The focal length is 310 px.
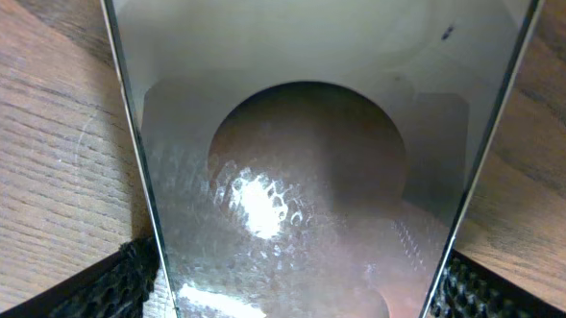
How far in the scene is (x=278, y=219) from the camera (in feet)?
0.277

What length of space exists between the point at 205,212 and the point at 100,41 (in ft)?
0.155

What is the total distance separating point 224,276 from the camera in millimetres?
94

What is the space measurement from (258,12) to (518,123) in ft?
0.219

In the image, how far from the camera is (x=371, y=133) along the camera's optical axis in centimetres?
7.4

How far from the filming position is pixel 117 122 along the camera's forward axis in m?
0.077

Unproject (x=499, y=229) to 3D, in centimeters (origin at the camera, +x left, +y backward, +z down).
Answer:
(-6.4, -9.0, 2.1)

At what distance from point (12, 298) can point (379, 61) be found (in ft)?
0.458

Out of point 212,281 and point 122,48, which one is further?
point 212,281

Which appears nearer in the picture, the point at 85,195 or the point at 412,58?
the point at 412,58

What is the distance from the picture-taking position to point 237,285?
0.096m

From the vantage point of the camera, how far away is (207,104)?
71mm

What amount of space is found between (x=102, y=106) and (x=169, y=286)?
0.189ft

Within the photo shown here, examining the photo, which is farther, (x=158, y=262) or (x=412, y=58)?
(x=158, y=262)

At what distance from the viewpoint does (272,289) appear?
0.096 metres

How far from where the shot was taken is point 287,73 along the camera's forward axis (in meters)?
0.068

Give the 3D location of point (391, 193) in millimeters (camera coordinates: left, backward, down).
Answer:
(-28, -81, 9)

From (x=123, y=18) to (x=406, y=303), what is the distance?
0.357ft

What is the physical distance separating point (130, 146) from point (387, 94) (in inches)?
2.54

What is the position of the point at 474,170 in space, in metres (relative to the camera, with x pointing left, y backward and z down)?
(-0.050, -0.079, 0.003)

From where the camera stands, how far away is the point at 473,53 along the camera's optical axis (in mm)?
66
